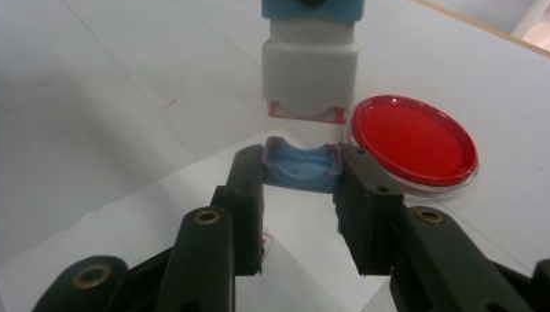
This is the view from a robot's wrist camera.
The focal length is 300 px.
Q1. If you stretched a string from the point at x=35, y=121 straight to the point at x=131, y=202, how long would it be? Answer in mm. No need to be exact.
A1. 85

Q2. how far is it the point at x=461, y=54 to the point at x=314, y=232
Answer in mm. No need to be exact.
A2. 271

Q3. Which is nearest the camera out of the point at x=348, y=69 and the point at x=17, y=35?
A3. point at x=348, y=69

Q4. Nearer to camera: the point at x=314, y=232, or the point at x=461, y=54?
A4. point at x=314, y=232

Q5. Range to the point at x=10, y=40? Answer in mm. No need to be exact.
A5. 219

